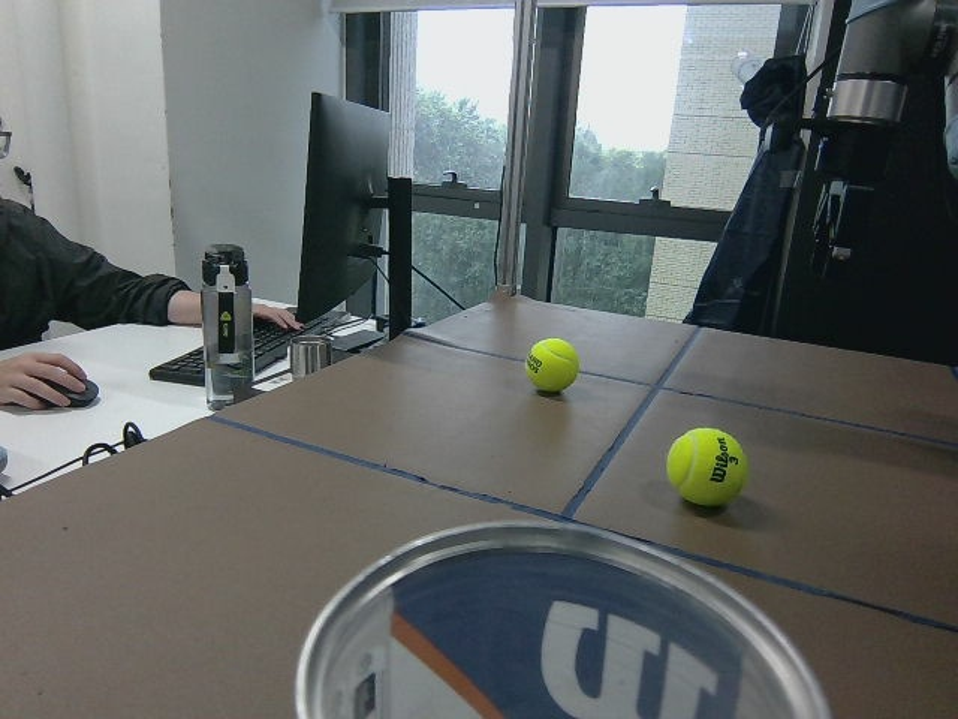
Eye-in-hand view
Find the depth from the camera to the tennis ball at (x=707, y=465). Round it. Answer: Around 59 centimeters.
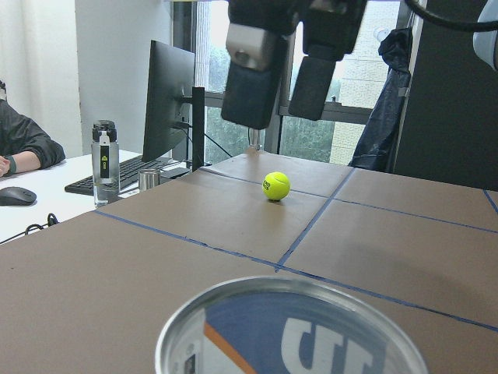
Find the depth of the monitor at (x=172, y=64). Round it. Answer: Around 107 centimeters.
